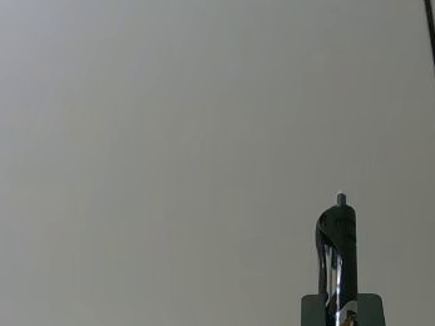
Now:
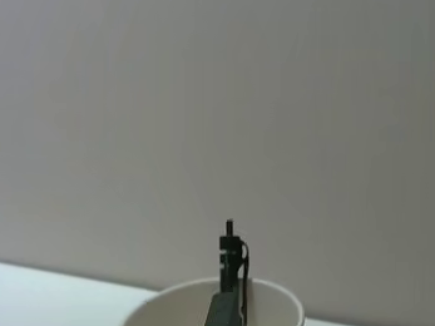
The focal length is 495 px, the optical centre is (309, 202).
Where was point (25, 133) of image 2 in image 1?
[15, 322]
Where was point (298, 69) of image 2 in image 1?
[268, 246]
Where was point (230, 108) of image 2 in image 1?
[207, 287]
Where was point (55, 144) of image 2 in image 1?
out of view
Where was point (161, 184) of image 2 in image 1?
out of view
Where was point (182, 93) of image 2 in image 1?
[160, 275]
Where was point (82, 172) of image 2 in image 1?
out of view
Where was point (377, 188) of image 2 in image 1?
out of view
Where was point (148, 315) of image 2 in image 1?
out of view
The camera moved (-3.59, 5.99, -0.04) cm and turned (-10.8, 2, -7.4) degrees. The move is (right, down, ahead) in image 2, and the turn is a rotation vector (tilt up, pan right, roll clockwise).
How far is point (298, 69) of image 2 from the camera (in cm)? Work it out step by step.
Same point in image 1: (268, 246)
Lens distortion: small
With the camera's turn undone = (268, 246) rotated by (10.8, -2, 7.4) degrees = (251, 146)
Disparity in y = 146 - 69 = 77 px
Pixels from centre = 146 - 202 = -56 px
Depth = (focal length · move down - pixels from centre · move ahead) / disparity = (495 · 5.99 - (-56) · (-0.04)) / 77 = (2965.05 - 2.24) / 77 = 2962.81 / 77 = 38.5 cm
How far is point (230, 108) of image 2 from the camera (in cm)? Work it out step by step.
Same point in image 1: (207, 287)
Lens distortion: small
With the camera's turn undone = (207, 287) rotated by (10.8, -2, 7.4) degrees = (186, 179)
Disparity in y = 179 - 108 = 71 px
Pixels from centre = 179 - 202 = -23 px
Depth = (focal length · move down - pixels from centre · move ahead) / disparity = (495 · 5.99 - (-23) · (-0.04)) / 71 = (2965.05 - 0.92) / 71 = 2964.13 / 71 = 41.7 cm
